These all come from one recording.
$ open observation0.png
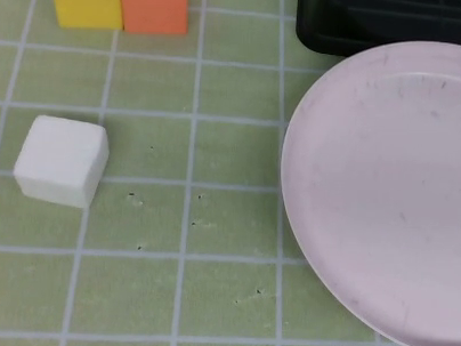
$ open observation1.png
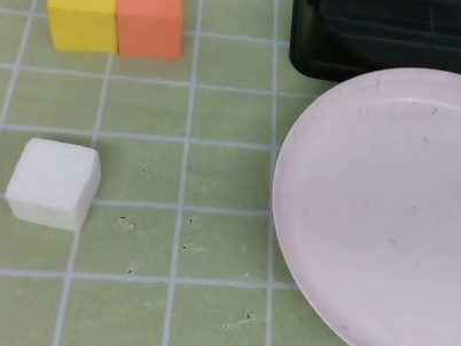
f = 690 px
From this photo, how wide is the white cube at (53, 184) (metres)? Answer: My estimate is 0.040m.
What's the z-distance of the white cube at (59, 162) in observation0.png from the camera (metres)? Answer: 0.333m or so.
